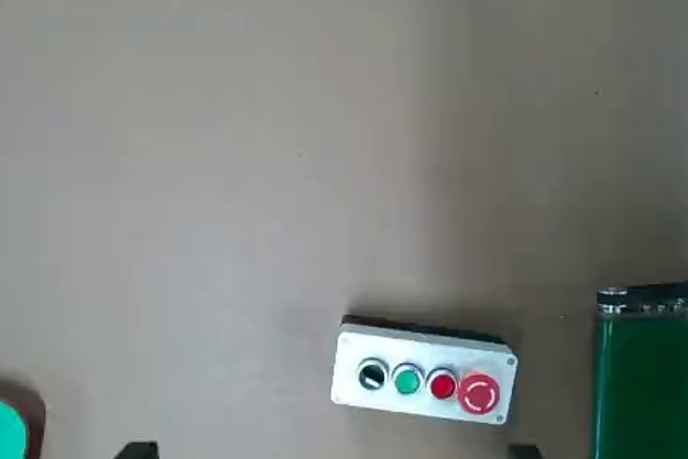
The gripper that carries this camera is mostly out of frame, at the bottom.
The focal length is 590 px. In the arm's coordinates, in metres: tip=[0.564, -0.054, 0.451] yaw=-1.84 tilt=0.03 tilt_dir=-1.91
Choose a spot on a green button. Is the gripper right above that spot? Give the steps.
Green button: at (407, 379)
Spot straight below the gripper: (354, 254)
Gap right in the picture ~ 0.049 m
Gap up in the picture ~ -0.108 m
Picture right, in the arm's axes = (cos(yaw), sin(yaw)) = (cos(-1.84), sin(-1.84)) = (-0.266, -0.964)
Picture up, in the arm's axes = (-sin(yaw), cos(yaw)) = (0.964, -0.266)
Move = gap right * picture right + gap up * picture up = 0.049 * (-0.266, -0.964) + (-0.108) * (0.964, -0.266) = (-0.117, -0.019) m
New position = tip + move = (0.564, -0.054) + (-0.117, -0.019) = (0.447, -0.073) m
Length of the move = sqrt((-0.117)**2 + (-0.019)**2) = 0.119 m
Lined up (within 0.02 m)? 0.119 >= 0.02, so no
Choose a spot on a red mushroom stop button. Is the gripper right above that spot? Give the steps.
Red mushroom stop button: at (479, 394)
Spot straight below the gripper: (354, 254)
Gap right in the picture ~ 0.114 m
Gap up in the picture ~ -0.120 m
Picture right, in the arm's axes = (cos(yaw), sin(yaw)) = (cos(-1.84), sin(-1.84)) = (-0.266, -0.964)
Picture up, in the arm's axes = (-sin(yaw), cos(yaw)) = (0.964, -0.266)
Move = gap right * picture right + gap up * picture up = 0.114 * (-0.266, -0.964) + (-0.120) * (0.964, -0.266) = (-0.146, -0.078) m
New position = tip + move = (0.564, -0.054) + (-0.146, -0.078) = (0.418, -0.132) m
Length of the move = sqrt((-0.146)**2 + (-0.078)**2) = 0.166 m
Lined up (within 0.02 m)? 0.166 >= 0.02, so no
